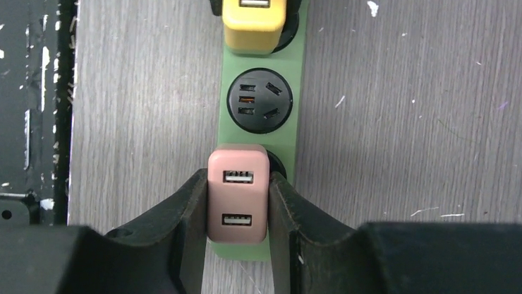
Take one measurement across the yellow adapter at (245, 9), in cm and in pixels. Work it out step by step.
Physical size ≈ 2.6 cm
Edge pixels: (222, 8), (286, 11)
Size in the image = √((286 - 222)² + (11 - 8)²) = 64 px
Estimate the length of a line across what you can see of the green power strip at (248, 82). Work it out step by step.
Physical size ≈ 4.4 cm
Edge pixels: (221, 80), (299, 87)
Size in the image = √((299 - 221)² + (87 - 80)²) = 78 px
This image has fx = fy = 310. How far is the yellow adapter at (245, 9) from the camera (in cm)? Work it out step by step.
Depth = focal length · physical size / size in the image = 310 · 2.6 / 64 = 12.6 cm
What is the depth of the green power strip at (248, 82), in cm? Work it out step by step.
Depth = focal length · physical size / size in the image = 310 · 4.4 / 78 = 17.5 cm
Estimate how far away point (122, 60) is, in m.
0.197
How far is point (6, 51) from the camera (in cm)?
19.3
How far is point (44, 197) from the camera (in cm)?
20.2
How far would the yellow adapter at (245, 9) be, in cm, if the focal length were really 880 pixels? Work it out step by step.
Depth = focal length · physical size / size in the image = 880 · 2.6 / 64 = 35.8 cm
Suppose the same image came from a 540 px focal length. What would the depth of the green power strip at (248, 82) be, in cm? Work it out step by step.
Depth = focal length · physical size / size in the image = 540 · 4.4 / 78 = 30.5 cm
